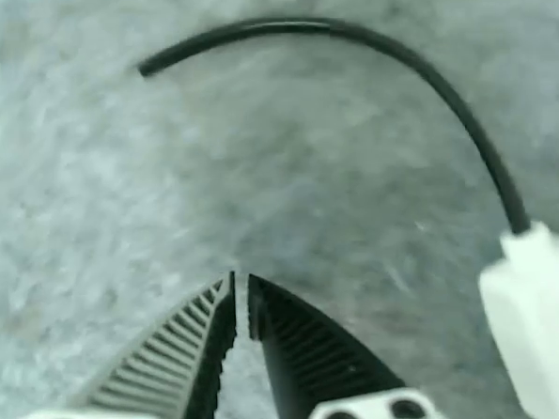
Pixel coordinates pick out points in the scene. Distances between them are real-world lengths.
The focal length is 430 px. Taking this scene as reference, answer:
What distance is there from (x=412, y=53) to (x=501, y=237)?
0.054 meters

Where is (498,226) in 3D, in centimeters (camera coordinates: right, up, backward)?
(5.8, -0.5, -11.4)

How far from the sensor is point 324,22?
0.350 feet

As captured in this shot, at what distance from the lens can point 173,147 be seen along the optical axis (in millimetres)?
116

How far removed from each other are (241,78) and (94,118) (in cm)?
4.2

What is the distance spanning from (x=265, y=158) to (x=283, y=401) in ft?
0.197

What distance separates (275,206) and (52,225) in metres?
0.065

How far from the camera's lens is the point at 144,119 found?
115 mm

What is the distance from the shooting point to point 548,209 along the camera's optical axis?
4.43 inches

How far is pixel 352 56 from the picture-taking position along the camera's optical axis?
0.108 m

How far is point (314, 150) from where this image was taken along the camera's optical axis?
0.114 metres

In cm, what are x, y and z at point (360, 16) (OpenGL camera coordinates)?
(2.0, 4.8, -10.6)

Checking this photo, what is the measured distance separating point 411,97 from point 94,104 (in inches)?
3.29

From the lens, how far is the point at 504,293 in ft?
0.339

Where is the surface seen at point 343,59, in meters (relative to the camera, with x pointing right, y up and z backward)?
(0.016, 0.038, -0.109)

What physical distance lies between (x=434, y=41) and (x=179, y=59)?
64 millimetres

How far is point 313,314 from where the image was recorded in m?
0.101

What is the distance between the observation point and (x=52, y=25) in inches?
4.42
